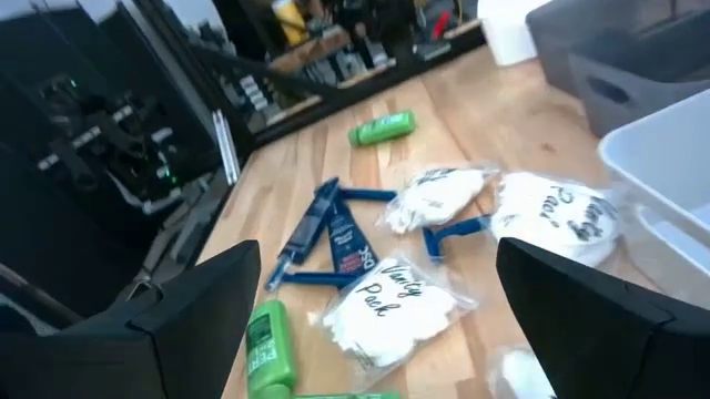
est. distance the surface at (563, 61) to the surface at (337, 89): 43 cm.
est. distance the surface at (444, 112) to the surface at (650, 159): 31 cm.
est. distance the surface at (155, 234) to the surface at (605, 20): 335 cm.
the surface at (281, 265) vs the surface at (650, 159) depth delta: 17 cm.
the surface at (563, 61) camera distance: 37 cm.
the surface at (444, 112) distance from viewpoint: 51 cm.
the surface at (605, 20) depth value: 43 cm.
